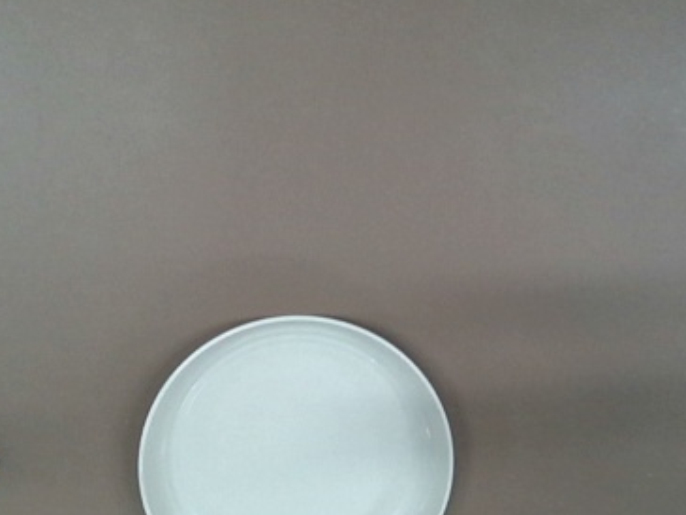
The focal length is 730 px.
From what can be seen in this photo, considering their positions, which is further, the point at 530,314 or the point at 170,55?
the point at 530,314

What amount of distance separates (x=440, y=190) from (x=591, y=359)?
0.502 ft

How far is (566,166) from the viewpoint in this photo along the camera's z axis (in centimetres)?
46.7

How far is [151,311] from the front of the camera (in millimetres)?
460

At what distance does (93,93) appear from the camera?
1.456 ft

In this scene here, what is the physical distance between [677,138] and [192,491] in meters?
0.389

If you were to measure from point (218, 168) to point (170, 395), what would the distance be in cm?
14.4

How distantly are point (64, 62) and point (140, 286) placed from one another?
0.142 m

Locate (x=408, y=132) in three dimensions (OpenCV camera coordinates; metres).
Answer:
(0.041, -0.077, 0.459)

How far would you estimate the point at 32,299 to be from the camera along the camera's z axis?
0.455 m

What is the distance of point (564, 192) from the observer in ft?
1.539

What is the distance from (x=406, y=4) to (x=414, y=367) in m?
0.223

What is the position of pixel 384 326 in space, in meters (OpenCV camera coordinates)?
(0.027, 0.045, 0.471)

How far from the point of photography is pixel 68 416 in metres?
0.464

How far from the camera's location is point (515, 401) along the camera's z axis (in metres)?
0.482

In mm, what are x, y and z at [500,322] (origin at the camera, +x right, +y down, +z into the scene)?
(103, 43, 476)

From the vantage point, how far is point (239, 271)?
0.461 m

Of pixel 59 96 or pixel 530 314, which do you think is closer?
pixel 59 96

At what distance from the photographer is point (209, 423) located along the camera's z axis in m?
0.466

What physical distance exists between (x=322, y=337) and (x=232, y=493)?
0.121m
